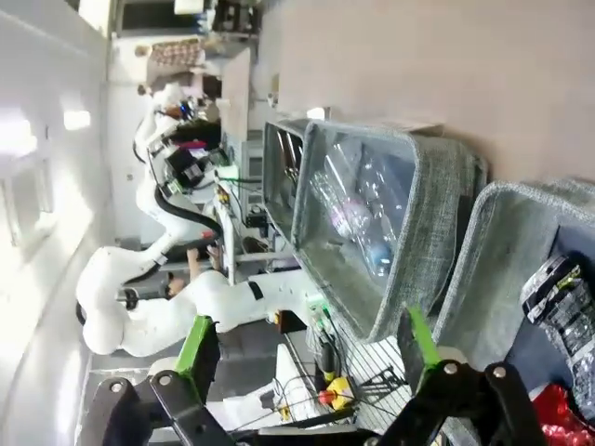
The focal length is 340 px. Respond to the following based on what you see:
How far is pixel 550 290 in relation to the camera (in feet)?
0.613

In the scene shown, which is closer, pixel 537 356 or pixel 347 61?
pixel 537 356

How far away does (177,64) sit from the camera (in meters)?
4.145

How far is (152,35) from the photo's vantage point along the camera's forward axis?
461.7 cm

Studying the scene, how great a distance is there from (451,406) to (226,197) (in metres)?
2.735

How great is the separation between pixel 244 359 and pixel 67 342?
6.709ft

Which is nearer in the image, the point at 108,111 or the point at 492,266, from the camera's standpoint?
the point at 492,266

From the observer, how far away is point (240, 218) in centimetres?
243.4

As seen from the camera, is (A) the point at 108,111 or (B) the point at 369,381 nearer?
(B) the point at 369,381

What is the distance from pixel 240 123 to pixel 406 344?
2.215m

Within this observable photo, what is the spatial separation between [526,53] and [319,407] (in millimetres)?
1013

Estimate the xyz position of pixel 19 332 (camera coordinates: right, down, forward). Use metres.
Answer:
(-2.126, 0.786, 1.850)

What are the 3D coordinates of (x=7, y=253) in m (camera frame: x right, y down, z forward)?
(-2.205, 0.181, 1.868)

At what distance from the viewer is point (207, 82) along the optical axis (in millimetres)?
4519

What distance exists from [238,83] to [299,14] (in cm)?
159.1

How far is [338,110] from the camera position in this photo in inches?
23.04

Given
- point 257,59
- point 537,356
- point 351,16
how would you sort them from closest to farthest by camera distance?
point 537,356
point 351,16
point 257,59

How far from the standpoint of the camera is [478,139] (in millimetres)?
304

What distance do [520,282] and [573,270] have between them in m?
0.076

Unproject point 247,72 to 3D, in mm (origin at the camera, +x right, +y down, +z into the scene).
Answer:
(-330, -1033, 2029)

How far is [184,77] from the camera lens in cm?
441.0

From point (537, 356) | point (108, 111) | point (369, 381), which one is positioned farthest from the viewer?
point (108, 111)

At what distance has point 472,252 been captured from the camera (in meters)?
0.232
